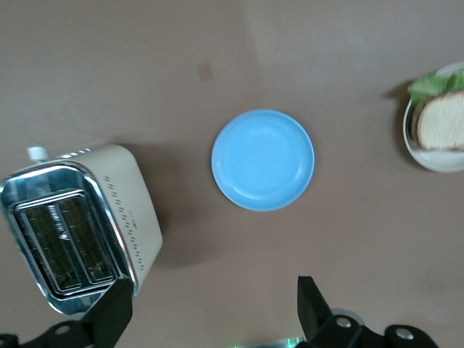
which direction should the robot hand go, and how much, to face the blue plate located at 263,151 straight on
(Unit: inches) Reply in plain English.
Move 2.7 inches to the right and 3.0 inches up.
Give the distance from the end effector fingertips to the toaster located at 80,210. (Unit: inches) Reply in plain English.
The fingertips are 13.5 inches from the toaster located at 80,210.
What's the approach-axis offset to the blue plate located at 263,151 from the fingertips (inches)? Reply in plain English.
Estimated 15.7 inches.
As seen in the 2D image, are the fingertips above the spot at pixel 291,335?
Yes.
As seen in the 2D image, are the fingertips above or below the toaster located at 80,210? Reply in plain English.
In the 2D image, the fingertips are below the toaster located at 80,210.
